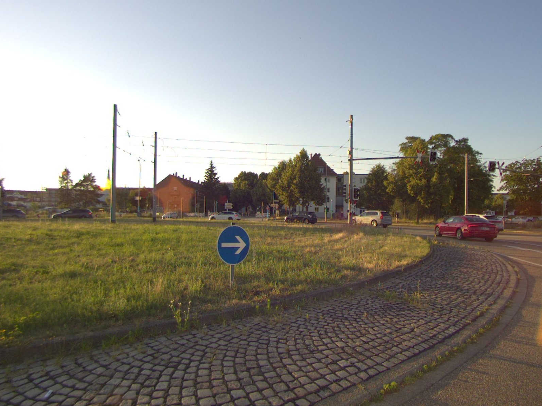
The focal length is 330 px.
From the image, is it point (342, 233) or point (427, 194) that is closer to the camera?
point (342, 233)

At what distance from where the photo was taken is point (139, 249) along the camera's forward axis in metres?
8.46

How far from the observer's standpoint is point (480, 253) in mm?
11043

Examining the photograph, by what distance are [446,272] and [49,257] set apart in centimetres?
861

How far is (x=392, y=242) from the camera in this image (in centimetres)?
1206

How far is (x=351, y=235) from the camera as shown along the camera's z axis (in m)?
14.5

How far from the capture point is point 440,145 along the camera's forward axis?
4954 cm

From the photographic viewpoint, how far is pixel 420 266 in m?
7.89

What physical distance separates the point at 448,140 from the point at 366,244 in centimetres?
4987

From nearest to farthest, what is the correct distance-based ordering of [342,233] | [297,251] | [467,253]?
[297,251], [467,253], [342,233]

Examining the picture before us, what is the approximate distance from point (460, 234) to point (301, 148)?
139 ft

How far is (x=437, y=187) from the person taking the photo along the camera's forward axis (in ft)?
148

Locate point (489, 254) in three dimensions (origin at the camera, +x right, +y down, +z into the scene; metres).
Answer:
(7.26, 1.64, 11.08)

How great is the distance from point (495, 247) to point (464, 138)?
144 ft

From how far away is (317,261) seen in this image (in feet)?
24.3

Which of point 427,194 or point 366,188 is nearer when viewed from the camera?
point 427,194

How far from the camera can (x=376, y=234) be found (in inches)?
620

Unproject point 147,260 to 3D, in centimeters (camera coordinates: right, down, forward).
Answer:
(-253, 113, 684)

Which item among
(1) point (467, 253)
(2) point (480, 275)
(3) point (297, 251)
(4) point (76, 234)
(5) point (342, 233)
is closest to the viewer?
(2) point (480, 275)

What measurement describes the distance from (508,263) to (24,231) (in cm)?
1524

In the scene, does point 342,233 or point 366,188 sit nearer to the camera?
point 342,233

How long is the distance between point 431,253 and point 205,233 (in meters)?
7.89

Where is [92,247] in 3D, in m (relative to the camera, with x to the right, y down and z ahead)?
(-4.67, 1.13, 8.73)
